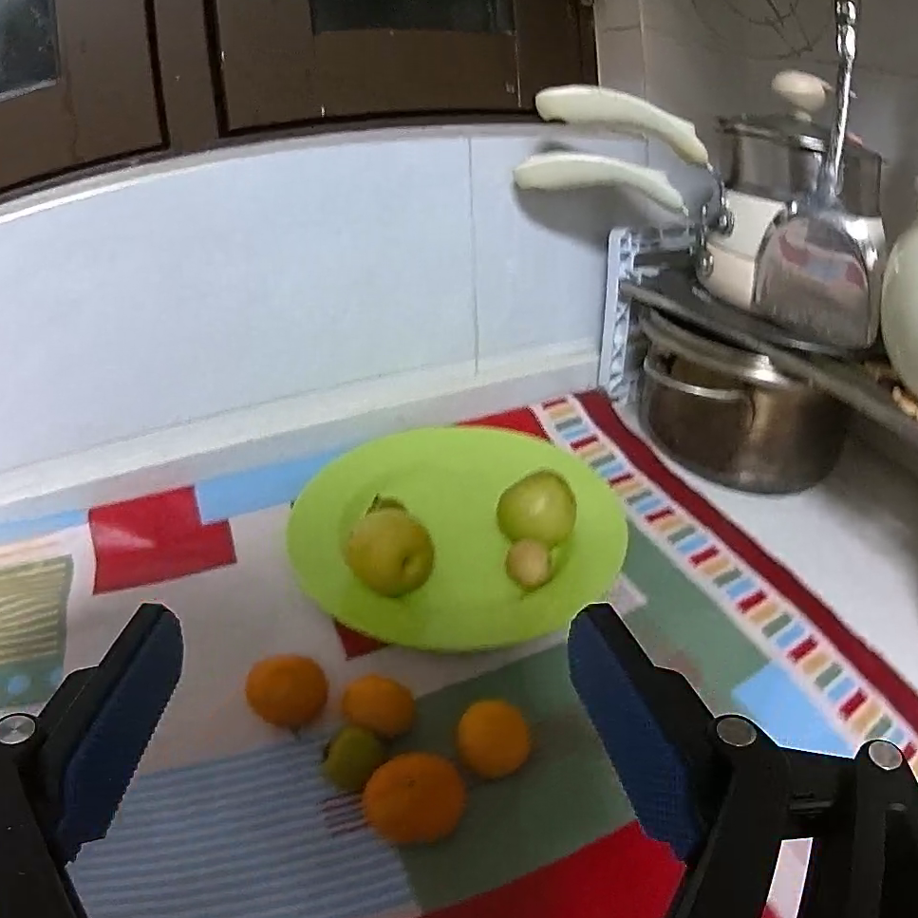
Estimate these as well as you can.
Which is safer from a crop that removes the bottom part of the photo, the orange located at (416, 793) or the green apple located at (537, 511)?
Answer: the green apple
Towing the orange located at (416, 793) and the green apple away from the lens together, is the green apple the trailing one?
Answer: no
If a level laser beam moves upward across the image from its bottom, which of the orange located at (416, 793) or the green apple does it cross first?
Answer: the orange
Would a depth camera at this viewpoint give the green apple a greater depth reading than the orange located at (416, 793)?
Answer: yes
